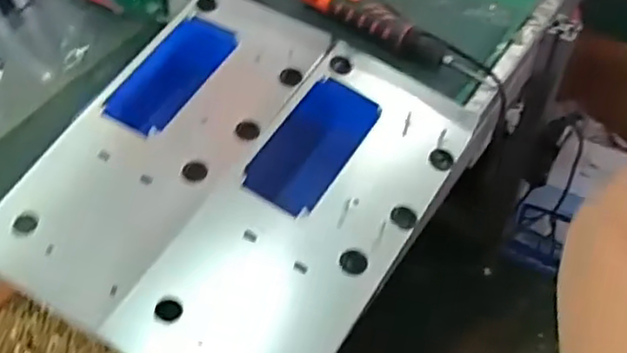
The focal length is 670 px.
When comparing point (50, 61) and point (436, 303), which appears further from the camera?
point (436, 303)

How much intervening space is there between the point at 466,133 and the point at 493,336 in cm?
88.4

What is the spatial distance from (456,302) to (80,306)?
1.023m

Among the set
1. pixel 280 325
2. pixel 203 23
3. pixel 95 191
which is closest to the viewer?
pixel 280 325

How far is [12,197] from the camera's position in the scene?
665 millimetres

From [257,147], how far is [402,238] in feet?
0.556

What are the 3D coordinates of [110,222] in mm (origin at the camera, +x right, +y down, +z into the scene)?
(-193, 44, 648)

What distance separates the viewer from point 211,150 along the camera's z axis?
2.196ft

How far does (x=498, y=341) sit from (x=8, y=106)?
1054mm

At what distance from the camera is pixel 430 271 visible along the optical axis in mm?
1484

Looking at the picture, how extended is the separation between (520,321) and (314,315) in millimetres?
977

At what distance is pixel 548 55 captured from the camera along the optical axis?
0.974m

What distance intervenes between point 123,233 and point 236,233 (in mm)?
111

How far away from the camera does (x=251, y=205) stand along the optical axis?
0.632 metres

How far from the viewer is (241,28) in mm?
739

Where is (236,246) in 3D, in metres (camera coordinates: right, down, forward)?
(-0.070, 0.064, 0.612)

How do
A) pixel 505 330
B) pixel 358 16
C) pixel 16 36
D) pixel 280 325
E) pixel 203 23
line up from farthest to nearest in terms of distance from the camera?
pixel 505 330
pixel 16 36
pixel 358 16
pixel 203 23
pixel 280 325

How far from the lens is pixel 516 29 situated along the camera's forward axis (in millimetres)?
879

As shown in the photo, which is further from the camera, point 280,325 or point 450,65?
point 450,65

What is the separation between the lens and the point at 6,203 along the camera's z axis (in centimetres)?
66.1

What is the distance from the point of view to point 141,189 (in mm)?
657

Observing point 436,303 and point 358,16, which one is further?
point 436,303

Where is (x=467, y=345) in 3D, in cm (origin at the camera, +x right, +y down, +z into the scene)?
(33.8, 37.1, 143.9)
